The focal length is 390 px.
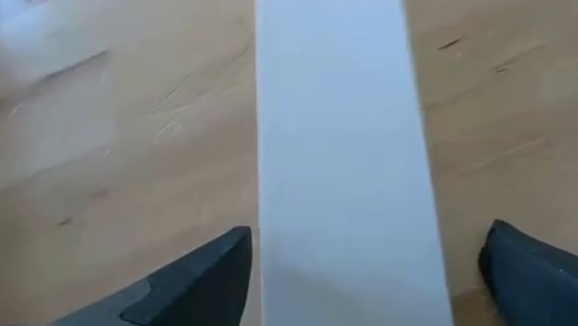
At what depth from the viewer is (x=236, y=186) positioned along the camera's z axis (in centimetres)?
12.8

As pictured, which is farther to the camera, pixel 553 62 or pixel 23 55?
pixel 23 55

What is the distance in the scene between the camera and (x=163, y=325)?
0.209ft

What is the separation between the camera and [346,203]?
10.2cm

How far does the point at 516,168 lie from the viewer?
9.8 centimetres

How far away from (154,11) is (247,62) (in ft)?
0.157

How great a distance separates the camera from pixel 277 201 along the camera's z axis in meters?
0.109

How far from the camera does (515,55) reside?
0.342 feet

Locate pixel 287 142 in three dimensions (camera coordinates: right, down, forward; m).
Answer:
(0.000, -0.006, 0.113)

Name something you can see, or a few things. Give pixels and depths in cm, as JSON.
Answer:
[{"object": "flat white strip", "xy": [346, 174], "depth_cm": 10.5}]

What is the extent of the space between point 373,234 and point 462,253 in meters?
0.026

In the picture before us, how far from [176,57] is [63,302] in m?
0.093

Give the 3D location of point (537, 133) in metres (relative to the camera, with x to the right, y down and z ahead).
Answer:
(0.065, -0.008, 0.097)

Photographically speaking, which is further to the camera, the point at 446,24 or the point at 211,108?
the point at 211,108

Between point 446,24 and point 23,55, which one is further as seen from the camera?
point 23,55

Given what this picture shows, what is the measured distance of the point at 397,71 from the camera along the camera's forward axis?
109 mm

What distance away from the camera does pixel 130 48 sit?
0.518 feet

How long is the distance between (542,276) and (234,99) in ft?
0.337
